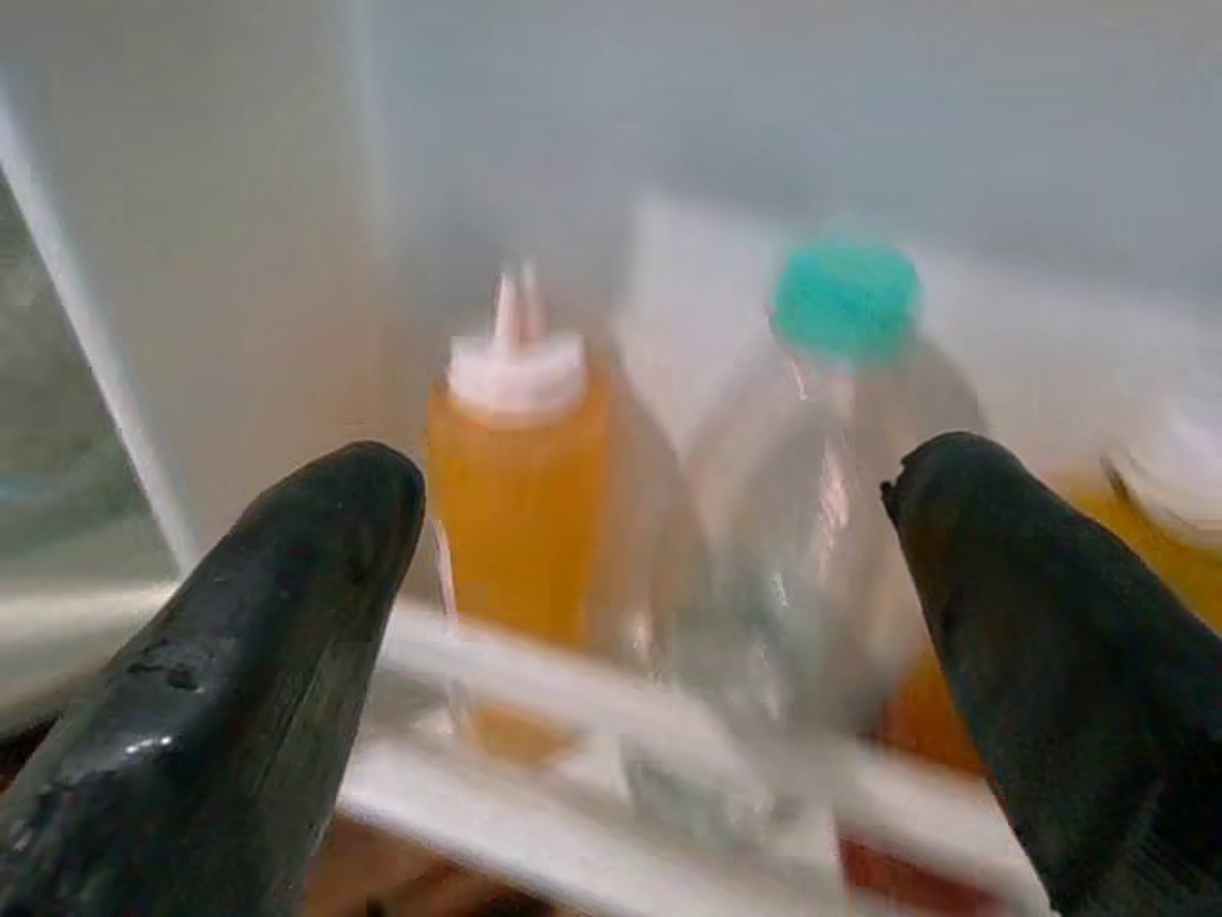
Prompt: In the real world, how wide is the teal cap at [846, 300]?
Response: A gripper closing on the teal cap at [846, 300] needs an opening of about 27 mm.

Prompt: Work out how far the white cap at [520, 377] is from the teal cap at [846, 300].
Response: The teal cap at [846, 300] lies at a distance from the white cap at [520, 377] of about 79 mm.

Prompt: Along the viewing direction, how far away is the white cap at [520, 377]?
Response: In this image, the depth of the white cap at [520, 377] is roughly 187 mm.

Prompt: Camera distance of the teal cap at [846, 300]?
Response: From the lens, the teal cap at [846, 300] is about 148 mm away.

